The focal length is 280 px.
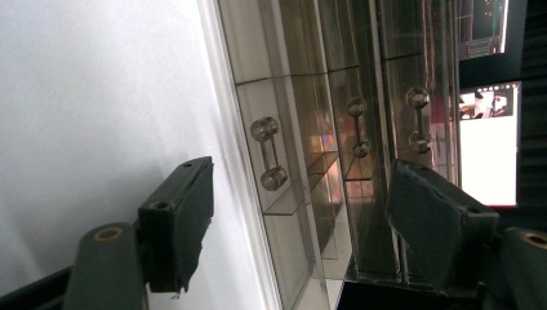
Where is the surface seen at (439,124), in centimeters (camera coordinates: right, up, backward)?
(9.2, 1.7, -15.4)

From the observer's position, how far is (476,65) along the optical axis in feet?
3.986

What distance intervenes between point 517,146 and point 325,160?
1.544 m

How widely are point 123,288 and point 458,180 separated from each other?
173 mm

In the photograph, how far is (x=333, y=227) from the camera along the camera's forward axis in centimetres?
20.2

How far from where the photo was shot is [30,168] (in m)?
0.065

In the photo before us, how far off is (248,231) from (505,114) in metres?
1.542

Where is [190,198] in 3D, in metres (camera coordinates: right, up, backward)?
(-0.020, -0.011, -0.069)

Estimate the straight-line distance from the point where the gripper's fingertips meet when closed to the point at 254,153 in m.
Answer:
0.041

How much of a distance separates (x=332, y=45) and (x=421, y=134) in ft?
0.237

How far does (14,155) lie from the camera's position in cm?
6.3

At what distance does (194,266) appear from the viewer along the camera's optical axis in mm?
73

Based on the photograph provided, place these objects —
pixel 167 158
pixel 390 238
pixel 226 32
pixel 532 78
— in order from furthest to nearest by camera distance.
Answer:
pixel 532 78
pixel 390 238
pixel 226 32
pixel 167 158

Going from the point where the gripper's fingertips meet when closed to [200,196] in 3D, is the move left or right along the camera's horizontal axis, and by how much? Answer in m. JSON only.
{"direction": "left", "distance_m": 0.029}

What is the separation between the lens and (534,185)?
1.521m

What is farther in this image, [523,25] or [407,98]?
[523,25]

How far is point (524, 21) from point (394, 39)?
4.665 ft

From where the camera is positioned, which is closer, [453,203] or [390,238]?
[453,203]

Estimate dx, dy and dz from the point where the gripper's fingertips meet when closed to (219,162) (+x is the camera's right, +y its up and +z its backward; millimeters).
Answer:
(-33, 3, -17)

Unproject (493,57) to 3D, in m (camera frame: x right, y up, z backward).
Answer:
(0.939, 0.415, -1.186)

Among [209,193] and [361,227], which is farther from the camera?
[361,227]

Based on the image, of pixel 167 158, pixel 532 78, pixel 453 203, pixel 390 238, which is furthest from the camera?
pixel 532 78

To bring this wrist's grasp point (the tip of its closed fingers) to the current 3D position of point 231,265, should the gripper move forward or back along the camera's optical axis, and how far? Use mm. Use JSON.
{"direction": "forward", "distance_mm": 19}

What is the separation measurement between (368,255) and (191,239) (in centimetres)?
16.1

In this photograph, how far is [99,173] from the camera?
0.261ft

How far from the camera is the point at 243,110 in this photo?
0.149m

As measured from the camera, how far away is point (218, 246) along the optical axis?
124 millimetres
